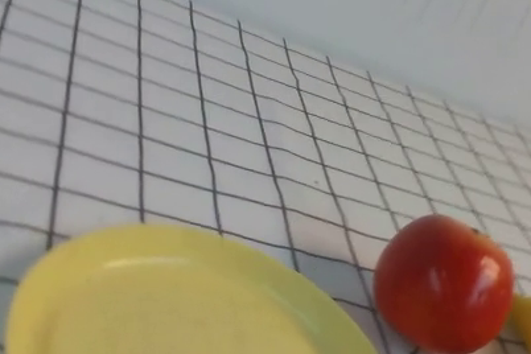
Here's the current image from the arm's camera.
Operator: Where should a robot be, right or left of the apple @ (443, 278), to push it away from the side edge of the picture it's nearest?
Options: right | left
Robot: right
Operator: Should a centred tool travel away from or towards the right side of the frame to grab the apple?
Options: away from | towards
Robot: towards
